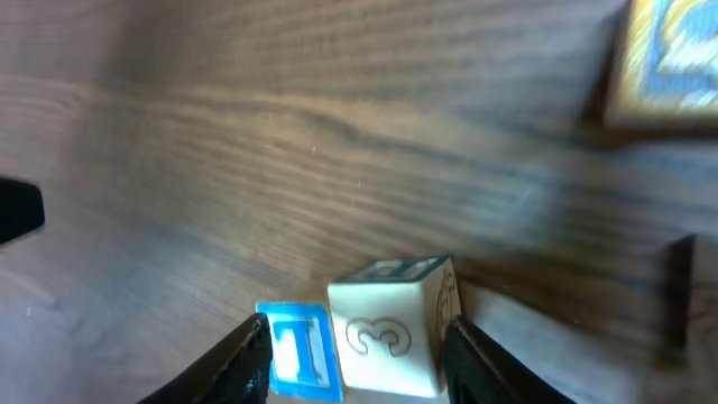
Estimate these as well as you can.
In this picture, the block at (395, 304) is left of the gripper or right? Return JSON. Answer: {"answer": "right"}
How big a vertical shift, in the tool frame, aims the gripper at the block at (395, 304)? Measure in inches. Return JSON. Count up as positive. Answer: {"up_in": 0.3}
